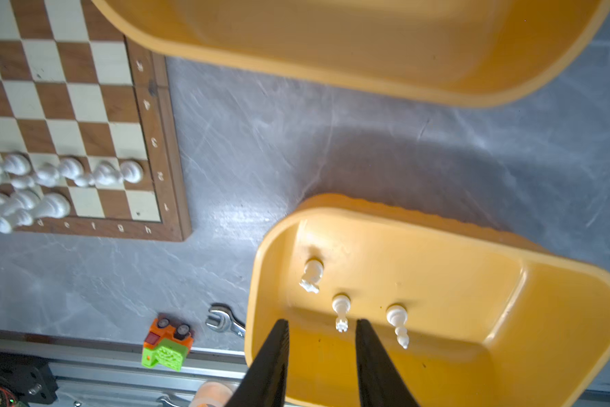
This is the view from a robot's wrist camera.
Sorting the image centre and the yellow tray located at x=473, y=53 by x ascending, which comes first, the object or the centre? The centre.
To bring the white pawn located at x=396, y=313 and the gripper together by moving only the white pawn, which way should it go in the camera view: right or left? Left.
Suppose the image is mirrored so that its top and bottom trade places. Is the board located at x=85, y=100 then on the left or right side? Left.
